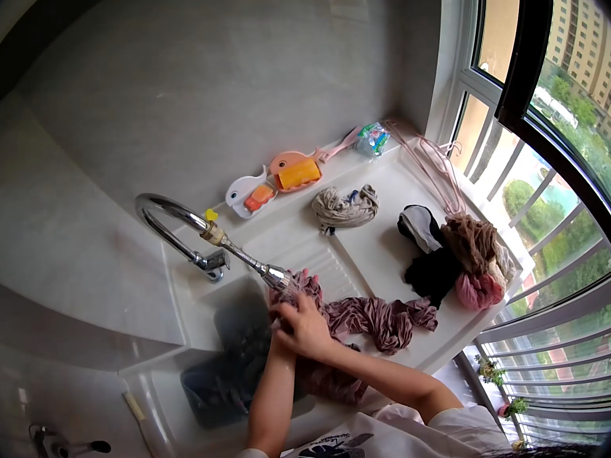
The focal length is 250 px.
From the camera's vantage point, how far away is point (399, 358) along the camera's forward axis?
0.465 meters

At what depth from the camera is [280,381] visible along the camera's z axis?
0.417 metres

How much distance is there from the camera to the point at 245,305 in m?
0.683

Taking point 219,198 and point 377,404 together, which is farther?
point 219,198

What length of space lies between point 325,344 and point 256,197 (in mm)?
422

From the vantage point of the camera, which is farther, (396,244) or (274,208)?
(274,208)

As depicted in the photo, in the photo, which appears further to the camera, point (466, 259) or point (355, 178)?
point (355, 178)

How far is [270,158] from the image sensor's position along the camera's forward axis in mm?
649

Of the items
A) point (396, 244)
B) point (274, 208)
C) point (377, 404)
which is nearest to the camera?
point (377, 404)

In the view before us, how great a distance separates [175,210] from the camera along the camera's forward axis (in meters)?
0.340

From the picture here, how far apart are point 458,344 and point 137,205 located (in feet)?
2.353

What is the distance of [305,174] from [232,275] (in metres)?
0.342

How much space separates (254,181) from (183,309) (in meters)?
0.406

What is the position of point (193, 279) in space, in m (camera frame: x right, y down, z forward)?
(-0.336, 0.154, 0.680)

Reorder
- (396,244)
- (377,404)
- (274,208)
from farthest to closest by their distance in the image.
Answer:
(274,208) → (396,244) → (377,404)

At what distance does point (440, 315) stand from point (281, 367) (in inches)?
14.83

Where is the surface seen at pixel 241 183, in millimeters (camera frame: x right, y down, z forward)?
(-172, -121, 635)

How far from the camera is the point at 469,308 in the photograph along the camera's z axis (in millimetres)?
468

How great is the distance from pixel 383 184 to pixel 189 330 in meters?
0.672

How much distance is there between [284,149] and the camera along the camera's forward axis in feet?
2.144

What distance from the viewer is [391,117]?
2.412 feet

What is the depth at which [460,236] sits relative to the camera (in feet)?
1.605

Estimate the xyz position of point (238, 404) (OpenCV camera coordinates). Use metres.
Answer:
(-0.187, 0.510, 0.561)
